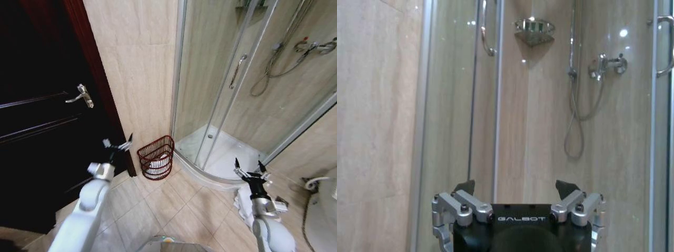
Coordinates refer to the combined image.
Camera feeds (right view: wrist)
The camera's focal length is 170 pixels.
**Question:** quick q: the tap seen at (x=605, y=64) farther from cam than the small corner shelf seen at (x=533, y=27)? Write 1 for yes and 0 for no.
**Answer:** 0

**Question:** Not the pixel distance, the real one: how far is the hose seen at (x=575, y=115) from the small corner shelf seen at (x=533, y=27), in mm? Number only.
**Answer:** 579

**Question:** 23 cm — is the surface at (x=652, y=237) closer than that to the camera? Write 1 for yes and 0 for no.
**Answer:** 0

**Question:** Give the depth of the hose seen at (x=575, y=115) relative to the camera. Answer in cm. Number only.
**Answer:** 111.9

